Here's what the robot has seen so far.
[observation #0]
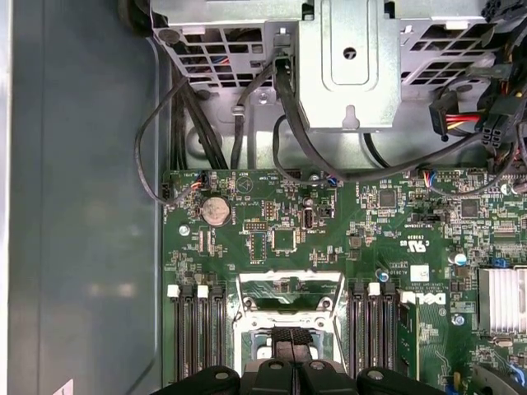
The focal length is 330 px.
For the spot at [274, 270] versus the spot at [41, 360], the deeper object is the spot at [274, 270].
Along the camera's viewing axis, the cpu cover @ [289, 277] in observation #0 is twenty-three centimetres out.
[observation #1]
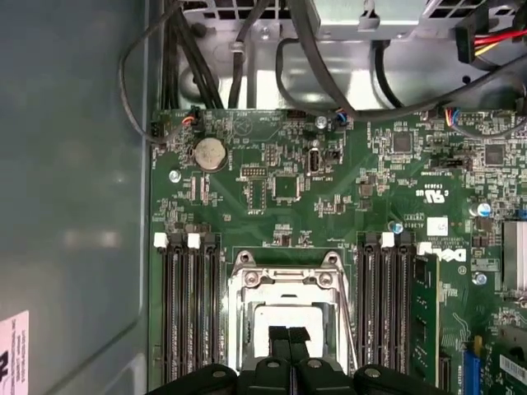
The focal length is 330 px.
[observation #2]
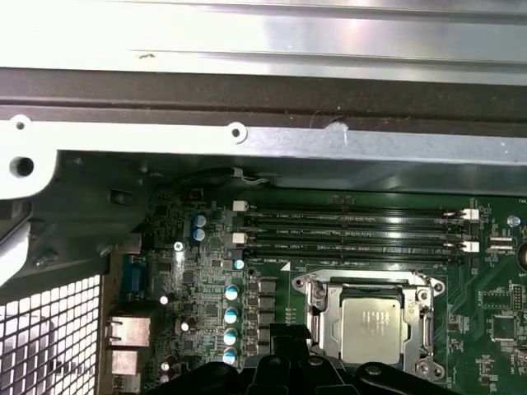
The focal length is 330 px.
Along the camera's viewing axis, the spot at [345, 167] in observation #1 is twenty-one centimetres out.
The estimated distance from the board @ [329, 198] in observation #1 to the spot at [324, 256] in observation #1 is four centimetres.
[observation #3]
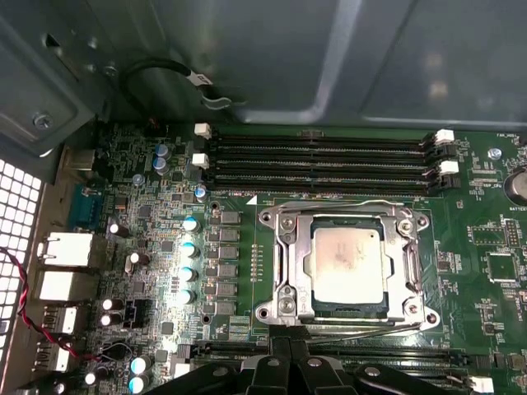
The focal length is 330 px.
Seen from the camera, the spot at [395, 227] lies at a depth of nineteen centimetres.
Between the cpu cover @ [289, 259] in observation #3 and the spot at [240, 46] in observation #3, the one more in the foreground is the spot at [240, 46] in observation #3.
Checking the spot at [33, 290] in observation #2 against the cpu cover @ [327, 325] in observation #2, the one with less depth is the spot at [33, 290] in observation #2.
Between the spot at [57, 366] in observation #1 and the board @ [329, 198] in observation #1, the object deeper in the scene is the board @ [329, 198] in observation #1.
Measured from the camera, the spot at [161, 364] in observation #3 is eighteen centimetres away.
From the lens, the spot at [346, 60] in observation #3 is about sixteen centimetres away.
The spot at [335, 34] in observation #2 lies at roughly twenty-six centimetres from the camera.
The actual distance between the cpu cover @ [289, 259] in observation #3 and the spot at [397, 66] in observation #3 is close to twelve centimetres.
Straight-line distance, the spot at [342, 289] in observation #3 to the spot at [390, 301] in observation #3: three centimetres.
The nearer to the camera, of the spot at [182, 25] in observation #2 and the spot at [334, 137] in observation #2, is the spot at [334, 137] in observation #2.
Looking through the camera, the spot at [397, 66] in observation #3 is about sixteen centimetres away.
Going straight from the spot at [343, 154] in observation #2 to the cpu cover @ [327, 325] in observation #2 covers seventeen centimetres.
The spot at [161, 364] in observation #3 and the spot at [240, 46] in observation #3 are seventeen centimetres apart.
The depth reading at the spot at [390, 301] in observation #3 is eighteen centimetres.
